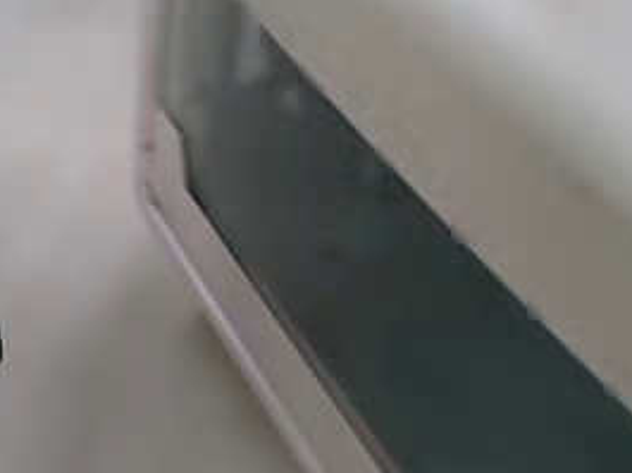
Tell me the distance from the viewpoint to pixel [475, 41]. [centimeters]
8.3
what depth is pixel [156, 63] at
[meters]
0.221
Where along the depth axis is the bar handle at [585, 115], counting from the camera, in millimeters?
74
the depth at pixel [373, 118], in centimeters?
10.1
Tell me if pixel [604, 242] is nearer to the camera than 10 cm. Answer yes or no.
Yes.
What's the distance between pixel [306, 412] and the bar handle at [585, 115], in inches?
5.0
